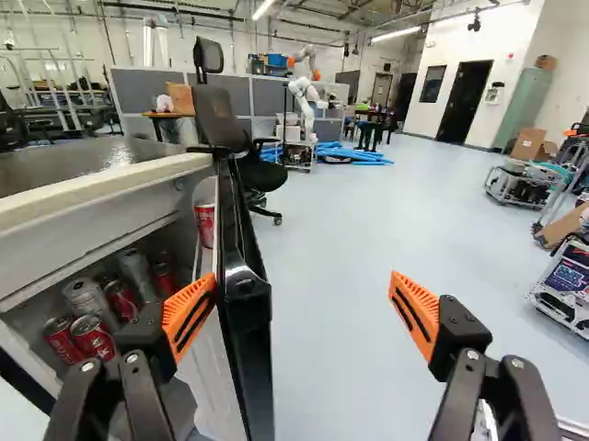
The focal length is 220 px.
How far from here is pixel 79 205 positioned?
0.975ft

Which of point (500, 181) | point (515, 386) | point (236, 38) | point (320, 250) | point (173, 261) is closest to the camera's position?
point (515, 386)

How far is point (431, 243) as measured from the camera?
1.747 m

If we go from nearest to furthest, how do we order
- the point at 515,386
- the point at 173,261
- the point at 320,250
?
the point at 515,386 → the point at 173,261 → the point at 320,250

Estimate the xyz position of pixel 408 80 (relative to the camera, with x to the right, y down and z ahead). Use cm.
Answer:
(359.5, -514.0, 747.6)

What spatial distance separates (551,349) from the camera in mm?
986

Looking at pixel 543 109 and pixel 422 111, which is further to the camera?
pixel 422 111

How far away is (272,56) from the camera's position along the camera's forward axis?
6.615m

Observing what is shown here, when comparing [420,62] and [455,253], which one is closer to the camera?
[455,253]

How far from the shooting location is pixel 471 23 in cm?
550.2

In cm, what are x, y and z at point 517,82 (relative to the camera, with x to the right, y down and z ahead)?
(500.5, -345.6, 494.2)

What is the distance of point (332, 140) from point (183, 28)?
5.951m

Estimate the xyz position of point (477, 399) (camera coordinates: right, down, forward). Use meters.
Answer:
(0.070, 0.068, 0.086)

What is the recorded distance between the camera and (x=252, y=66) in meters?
3.237

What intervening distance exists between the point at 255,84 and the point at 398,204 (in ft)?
9.146

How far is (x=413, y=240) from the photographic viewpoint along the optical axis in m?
1.767

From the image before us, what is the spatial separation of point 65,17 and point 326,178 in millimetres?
7116

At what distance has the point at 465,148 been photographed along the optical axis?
6.225 meters

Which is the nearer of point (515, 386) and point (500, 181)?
point (515, 386)

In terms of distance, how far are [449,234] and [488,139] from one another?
5.775m

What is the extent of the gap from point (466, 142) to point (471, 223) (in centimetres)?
566.4

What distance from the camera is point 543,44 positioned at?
15.298ft

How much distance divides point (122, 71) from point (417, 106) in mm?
7898
